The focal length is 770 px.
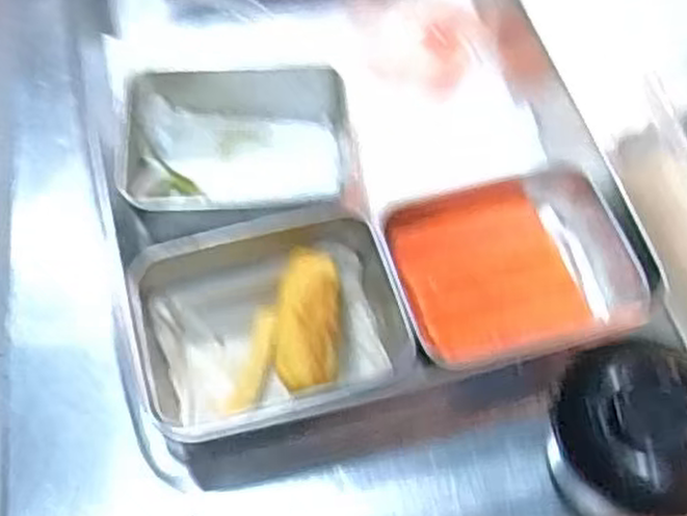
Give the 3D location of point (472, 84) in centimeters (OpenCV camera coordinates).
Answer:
(8.8, -11.8, 52.0)

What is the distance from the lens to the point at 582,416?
0.382 meters

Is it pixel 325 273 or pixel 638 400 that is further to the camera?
pixel 325 273

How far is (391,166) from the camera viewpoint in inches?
23.13

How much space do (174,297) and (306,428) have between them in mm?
106

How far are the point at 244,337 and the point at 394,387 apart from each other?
0.111 meters

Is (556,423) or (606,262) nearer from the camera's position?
(556,423)

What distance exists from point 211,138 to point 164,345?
156mm

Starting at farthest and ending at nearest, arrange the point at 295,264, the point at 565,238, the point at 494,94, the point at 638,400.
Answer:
the point at 494,94 → the point at 565,238 → the point at 295,264 → the point at 638,400

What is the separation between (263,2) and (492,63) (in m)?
0.179

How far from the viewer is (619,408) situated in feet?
1.220

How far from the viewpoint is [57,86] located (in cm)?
58.1

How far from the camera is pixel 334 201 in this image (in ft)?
1.440

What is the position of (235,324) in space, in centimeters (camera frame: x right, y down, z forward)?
(-6.4, 3.9, 46.1)

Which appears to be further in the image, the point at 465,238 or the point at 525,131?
the point at 525,131

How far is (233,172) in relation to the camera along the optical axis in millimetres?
528

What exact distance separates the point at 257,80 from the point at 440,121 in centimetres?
13.6

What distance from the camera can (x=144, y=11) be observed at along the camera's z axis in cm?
57.0

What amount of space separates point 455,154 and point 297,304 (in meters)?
0.216

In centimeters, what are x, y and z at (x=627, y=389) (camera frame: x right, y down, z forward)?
(13.9, 6.4, 37.0)

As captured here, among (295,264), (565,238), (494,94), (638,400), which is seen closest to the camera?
(638,400)

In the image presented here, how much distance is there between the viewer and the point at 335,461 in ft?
1.435

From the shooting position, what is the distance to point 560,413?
389 mm
